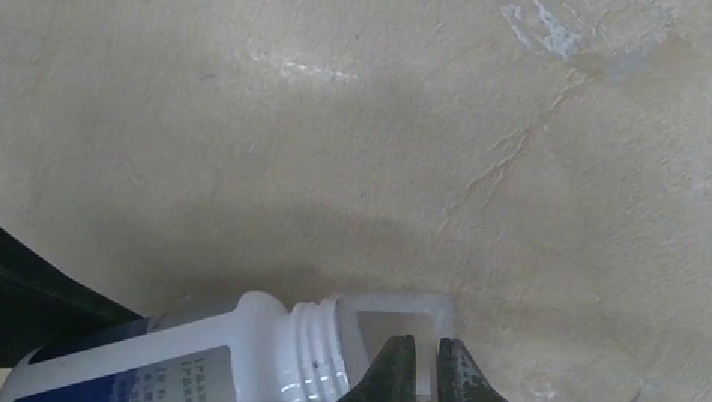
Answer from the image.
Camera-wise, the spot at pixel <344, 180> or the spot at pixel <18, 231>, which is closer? spot at pixel <344, 180>
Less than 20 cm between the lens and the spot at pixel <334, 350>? Yes.
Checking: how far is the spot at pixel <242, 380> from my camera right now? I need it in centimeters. 16
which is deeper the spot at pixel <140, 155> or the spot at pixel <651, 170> spot at pixel <140, 155>
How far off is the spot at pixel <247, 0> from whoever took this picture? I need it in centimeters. 22
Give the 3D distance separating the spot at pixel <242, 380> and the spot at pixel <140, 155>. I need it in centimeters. 11
